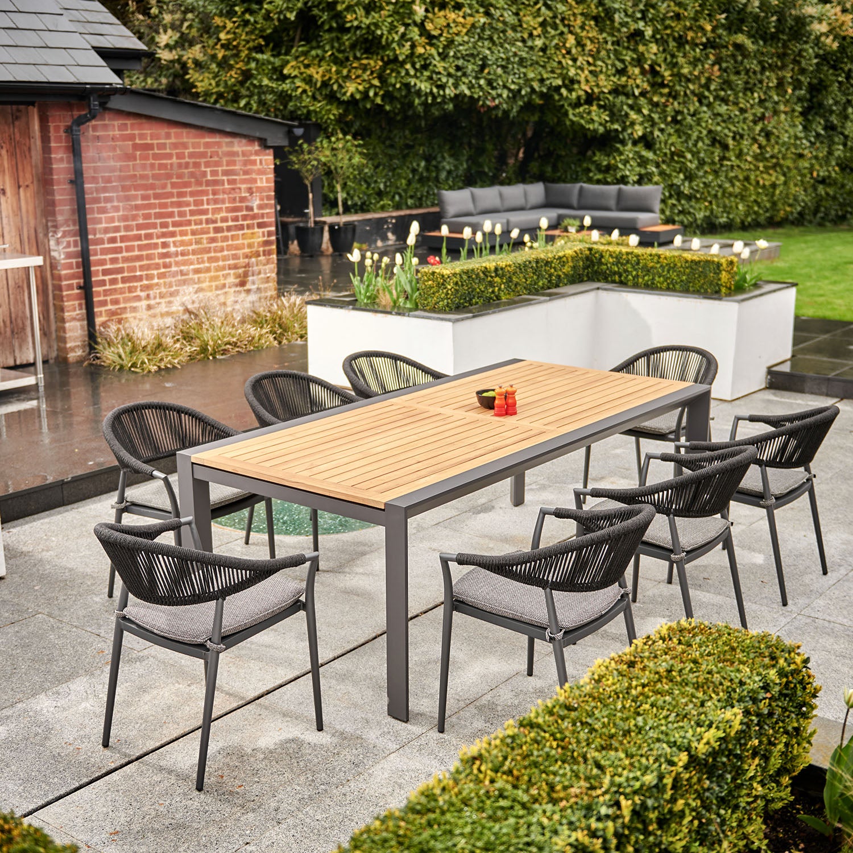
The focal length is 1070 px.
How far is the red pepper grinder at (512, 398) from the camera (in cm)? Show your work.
Endpoints: (510, 385), (511, 415)
Physical size ≈ 14.8 cm
Apparent size = √((511 - 510)² + (415 - 385)²) = 30 px
Depth = focal length × physical size / apparent size = 1070 × 14.8 / 30 = 527.9 cm
